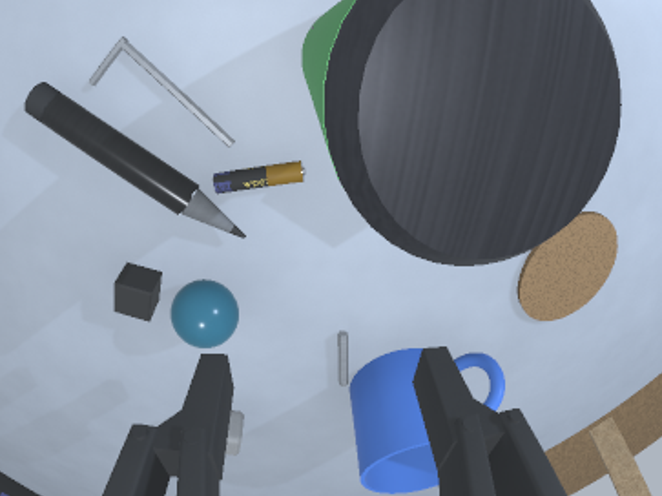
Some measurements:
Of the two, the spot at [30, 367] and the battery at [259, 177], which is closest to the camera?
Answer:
battery at [259, 177]
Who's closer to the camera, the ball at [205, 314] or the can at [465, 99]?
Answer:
can
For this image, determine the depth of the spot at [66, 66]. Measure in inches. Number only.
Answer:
5.6
